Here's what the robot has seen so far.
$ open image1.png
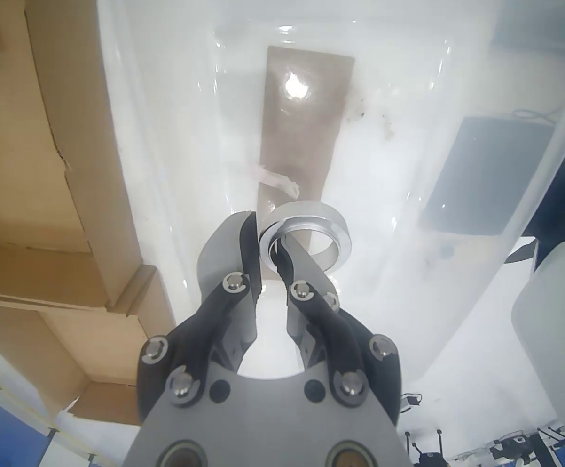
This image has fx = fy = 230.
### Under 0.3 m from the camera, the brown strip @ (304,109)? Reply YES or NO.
YES

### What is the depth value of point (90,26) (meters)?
0.129

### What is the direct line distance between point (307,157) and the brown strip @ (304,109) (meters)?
0.037

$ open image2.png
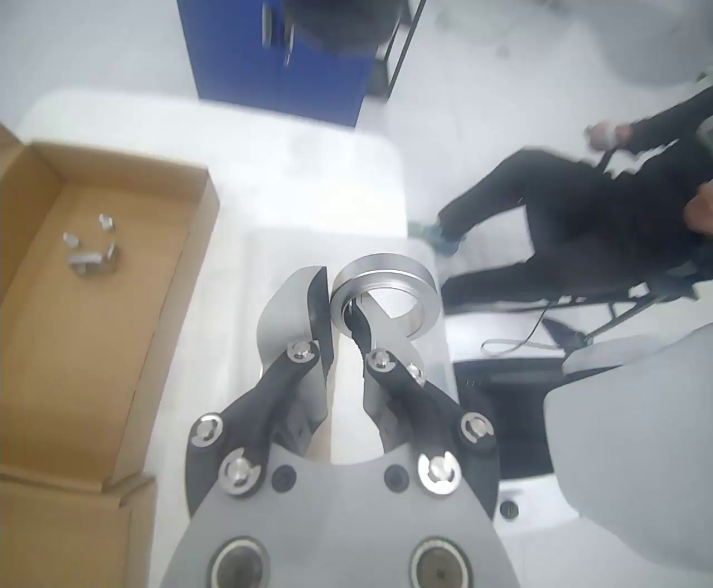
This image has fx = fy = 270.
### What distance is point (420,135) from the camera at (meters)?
1.596

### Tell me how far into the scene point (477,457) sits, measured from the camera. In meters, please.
0.066

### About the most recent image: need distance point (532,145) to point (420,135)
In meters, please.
0.909

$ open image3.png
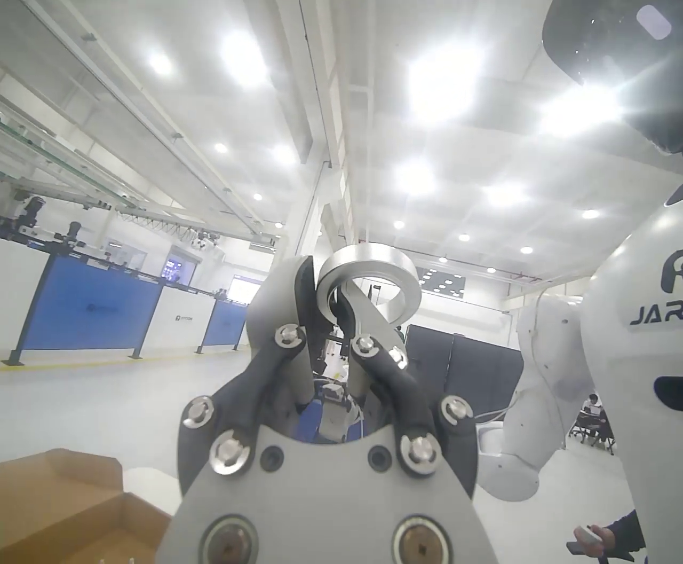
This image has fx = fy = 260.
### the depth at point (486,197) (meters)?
4.507

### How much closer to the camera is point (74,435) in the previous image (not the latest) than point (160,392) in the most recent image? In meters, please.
2.403

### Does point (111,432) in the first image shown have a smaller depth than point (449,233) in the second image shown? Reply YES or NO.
NO

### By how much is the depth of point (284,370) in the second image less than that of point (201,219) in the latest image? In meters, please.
6.471

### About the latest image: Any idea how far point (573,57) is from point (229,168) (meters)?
5.809

